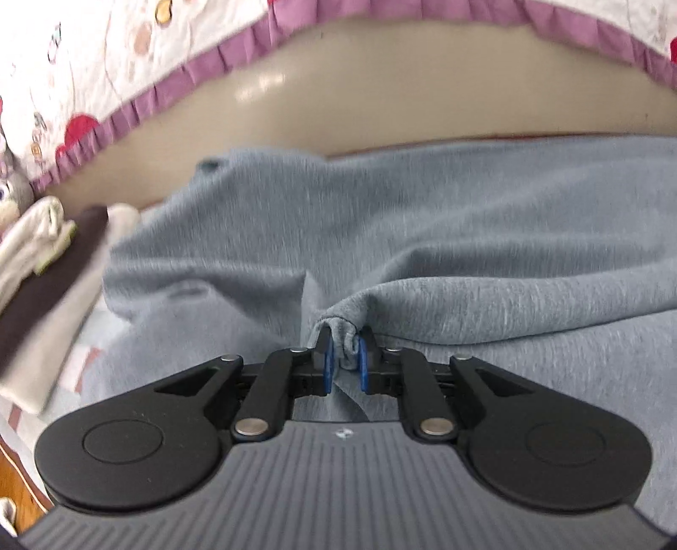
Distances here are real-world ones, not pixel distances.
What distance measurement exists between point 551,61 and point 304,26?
29.8 centimetres

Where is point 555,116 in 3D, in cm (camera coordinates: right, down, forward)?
(27.9, -22.1, 31.4)

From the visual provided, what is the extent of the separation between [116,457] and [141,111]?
0.493 metres

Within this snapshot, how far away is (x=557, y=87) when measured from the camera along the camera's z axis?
28.3 cm

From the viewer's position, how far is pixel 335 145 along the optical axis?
397 millimetres

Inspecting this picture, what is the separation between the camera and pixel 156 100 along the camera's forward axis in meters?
0.338

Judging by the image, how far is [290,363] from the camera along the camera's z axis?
0.095 meters

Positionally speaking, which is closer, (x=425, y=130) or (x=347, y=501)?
(x=347, y=501)

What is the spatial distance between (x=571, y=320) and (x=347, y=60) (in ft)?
1.126

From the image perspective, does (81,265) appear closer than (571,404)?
No

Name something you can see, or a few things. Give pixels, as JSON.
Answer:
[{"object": "blue-grey knit garment", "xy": [423, 220]}]

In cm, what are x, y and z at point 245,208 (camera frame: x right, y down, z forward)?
(-8.5, -6.1, 25.4)

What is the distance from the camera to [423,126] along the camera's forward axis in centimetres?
36.4

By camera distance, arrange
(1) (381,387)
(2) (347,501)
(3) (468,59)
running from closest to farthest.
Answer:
(2) (347,501)
(1) (381,387)
(3) (468,59)

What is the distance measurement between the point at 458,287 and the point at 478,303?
15 millimetres

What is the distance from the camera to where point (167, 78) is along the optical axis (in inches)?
12.42

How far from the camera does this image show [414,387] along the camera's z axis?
0.080 m

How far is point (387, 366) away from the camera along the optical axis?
0.104 m
